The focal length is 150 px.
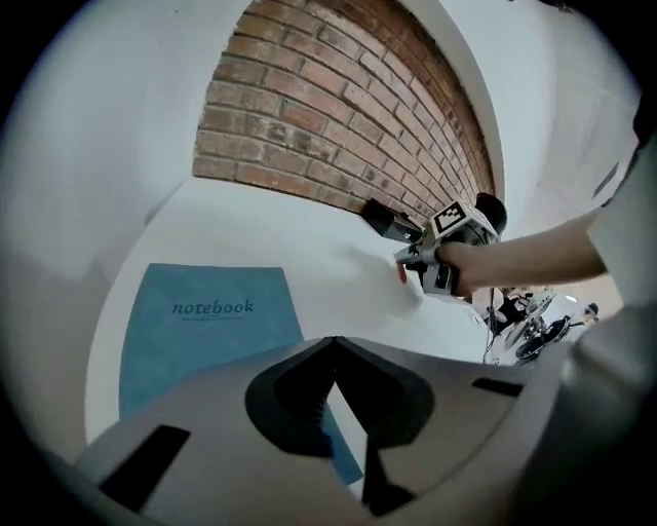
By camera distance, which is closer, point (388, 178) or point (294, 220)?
point (294, 220)

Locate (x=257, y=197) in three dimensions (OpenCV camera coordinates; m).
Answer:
(-0.170, -0.145, 0.326)

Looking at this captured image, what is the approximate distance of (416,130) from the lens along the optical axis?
41.4 centimetres

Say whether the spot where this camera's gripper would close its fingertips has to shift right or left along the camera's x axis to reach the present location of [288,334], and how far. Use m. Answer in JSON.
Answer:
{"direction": "left", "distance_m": 0.045}

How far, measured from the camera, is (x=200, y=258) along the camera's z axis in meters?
0.152

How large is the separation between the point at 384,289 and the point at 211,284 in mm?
258

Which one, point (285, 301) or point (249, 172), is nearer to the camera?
point (285, 301)

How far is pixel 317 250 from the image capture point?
272mm

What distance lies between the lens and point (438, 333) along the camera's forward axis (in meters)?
0.243

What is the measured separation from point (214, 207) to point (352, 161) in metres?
0.398

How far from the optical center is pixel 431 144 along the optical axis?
1.543 feet

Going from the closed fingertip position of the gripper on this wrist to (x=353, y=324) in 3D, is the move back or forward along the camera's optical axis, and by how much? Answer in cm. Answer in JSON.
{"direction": "forward", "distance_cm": 7.4}

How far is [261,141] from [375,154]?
1.128ft

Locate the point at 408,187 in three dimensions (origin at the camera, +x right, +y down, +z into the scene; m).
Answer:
(0.327, -0.309, 0.585)

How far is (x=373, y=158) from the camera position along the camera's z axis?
17.50 inches

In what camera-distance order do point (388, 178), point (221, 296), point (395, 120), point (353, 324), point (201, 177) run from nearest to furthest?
1. point (221, 296)
2. point (353, 324)
3. point (201, 177)
4. point (395, 120)
5. point (388, 178)

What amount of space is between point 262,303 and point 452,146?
913 mm

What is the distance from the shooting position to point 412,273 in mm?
384

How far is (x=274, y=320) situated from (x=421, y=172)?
74.0 cm

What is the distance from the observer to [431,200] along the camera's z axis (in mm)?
704

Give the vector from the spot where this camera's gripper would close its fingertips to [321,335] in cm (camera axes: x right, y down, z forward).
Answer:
(-1.7, 2.6, 4.5)

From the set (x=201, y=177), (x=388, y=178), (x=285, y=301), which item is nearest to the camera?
(x=285, y=301)

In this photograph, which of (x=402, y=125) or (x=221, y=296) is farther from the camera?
(x=402, y=125)

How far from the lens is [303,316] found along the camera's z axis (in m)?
0.162

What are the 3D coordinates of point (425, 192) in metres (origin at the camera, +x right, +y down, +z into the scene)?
(0.455, -0.326, 0.646)

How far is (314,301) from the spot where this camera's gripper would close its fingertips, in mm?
81

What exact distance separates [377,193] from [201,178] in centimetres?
55.9
